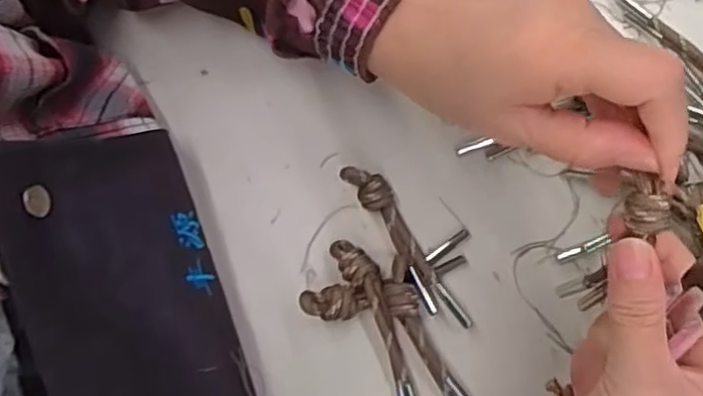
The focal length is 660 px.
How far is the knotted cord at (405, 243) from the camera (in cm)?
31.4
